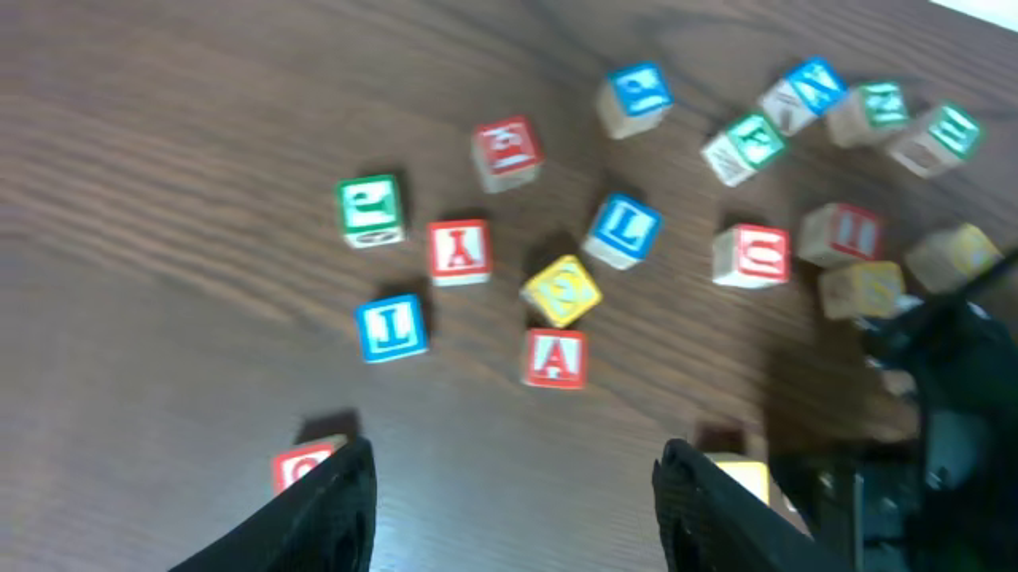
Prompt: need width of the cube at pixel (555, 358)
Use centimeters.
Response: ~3.0 centimeters

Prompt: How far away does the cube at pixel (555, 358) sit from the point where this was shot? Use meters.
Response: ~0.273 meters

